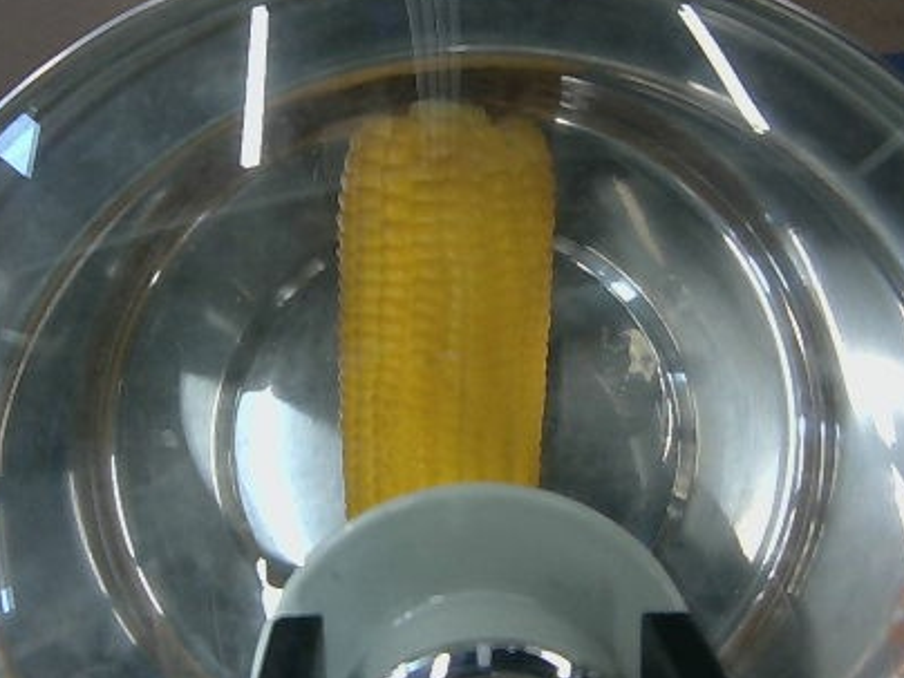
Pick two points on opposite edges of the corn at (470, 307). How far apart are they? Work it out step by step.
Actual size ≈ 4.9 cm
Edge pixels: (341, 307), (549, 307)
Size in the image = 549 − 341 = 208 px
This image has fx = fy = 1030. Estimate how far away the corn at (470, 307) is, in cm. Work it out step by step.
Distance from the camera = focal length × actual size / size in the image = 1030 × 4.9 / 208 = 24.3 cm
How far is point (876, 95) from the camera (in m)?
0.19
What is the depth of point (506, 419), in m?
0.24
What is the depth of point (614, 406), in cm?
29.6
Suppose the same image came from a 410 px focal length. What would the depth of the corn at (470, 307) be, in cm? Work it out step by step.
Distance from the camera = focal length × actual size / size in the image = 410 × 4.9 / 208 = 9.7 cm
